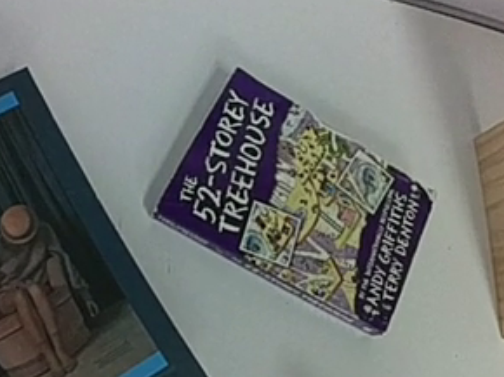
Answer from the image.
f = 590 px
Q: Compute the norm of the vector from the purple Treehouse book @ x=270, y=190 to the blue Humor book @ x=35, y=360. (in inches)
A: 8.1 inches.
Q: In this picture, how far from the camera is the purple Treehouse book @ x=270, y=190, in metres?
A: 0.438 metres.
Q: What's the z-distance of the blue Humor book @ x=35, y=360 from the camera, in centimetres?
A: 32.6 centimetres.
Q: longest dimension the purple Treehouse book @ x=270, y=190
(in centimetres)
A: 19.6 centimetres.
